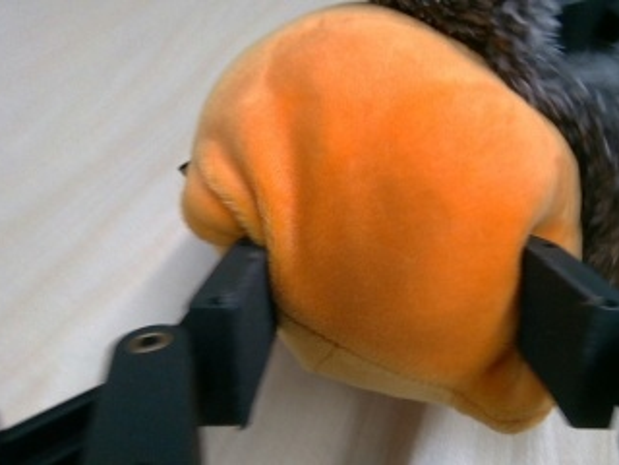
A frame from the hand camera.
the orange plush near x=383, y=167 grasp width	7.0 centimetres
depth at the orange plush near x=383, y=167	7.9 centimetres
